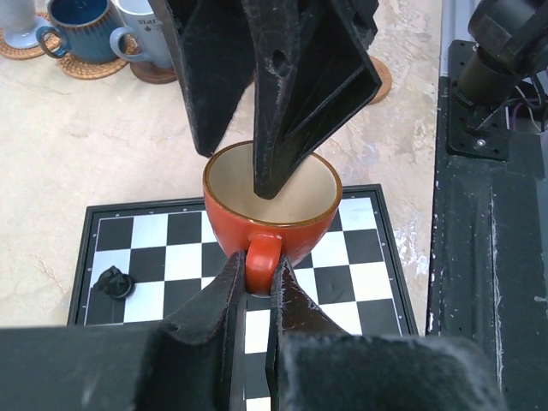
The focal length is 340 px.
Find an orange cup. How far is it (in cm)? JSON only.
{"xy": [286, 224], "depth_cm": 13.6}
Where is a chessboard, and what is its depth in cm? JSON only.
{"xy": [160, 243], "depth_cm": 33.4}
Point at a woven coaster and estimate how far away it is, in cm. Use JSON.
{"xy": [26, 53], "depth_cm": 47.0}
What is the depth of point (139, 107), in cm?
43.6
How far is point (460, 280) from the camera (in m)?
0.337
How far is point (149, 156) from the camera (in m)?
0.403
